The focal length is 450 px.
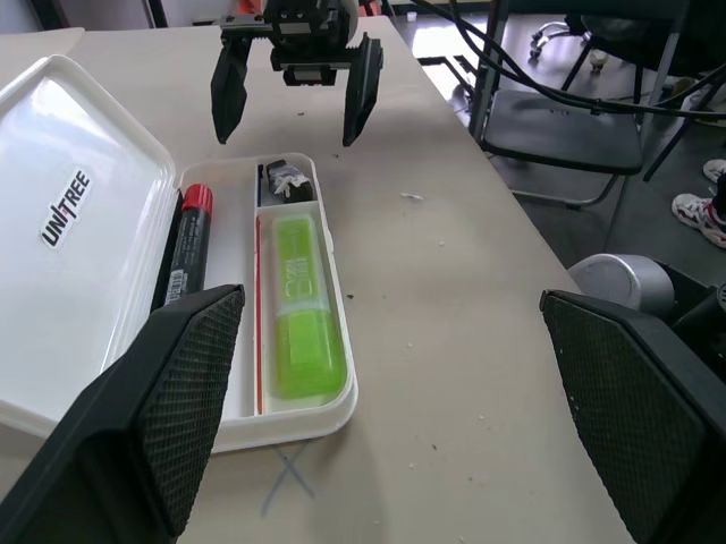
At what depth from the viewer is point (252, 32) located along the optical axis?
0.958 ft

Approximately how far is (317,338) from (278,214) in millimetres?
96

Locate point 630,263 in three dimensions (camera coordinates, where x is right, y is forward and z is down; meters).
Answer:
(0.221, 0.367, -0.009)

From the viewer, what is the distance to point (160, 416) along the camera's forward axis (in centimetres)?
6.2

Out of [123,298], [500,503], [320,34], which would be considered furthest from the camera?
[320,34]

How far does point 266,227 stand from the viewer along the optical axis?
25.4cm

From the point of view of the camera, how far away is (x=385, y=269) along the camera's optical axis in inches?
9.34

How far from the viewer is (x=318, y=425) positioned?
16.4 cm

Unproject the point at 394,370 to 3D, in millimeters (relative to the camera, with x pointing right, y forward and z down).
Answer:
(13, 186, 40)

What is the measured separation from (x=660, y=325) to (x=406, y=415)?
0.111 meters

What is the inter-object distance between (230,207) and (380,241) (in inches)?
3.87

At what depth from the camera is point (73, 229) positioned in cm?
19.7

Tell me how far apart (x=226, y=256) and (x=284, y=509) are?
141 millimetres

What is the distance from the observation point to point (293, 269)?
0.735 feet

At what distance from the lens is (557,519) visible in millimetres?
141

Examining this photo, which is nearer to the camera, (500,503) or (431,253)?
(500,503)

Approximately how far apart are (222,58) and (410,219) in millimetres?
165

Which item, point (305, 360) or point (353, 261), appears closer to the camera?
point (305, 360)

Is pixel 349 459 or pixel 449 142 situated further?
pixel 449 142

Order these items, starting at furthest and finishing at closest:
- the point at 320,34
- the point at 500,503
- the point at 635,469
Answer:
1. the point at 320,34
2. the point at 500,503
3. the point at 635,469

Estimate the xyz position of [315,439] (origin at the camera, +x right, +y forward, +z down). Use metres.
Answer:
(-0.017, 0.164, 0.061)

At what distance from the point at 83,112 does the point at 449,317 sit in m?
0.222

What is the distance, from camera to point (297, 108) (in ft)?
1.284
